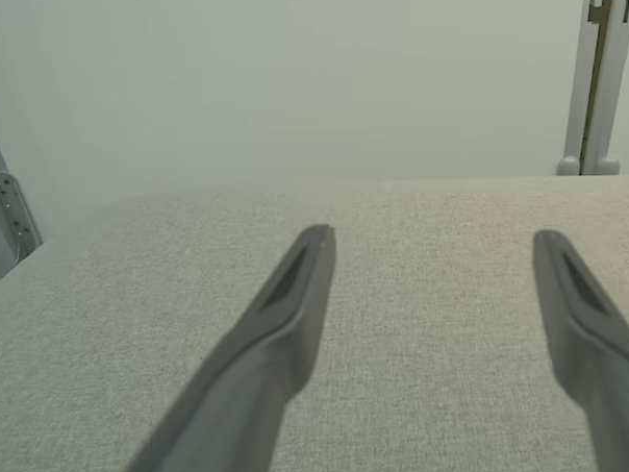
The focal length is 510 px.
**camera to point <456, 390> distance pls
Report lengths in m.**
Close to 0.261 m.

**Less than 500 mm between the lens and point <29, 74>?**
No.

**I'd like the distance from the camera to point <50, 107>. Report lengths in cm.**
I'd estimate 91.5 cm.

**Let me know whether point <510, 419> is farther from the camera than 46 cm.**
No.

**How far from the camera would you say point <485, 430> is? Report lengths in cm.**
About 23.9 cm.

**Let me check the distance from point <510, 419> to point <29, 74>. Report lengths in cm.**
I'd say 91.4 cm.

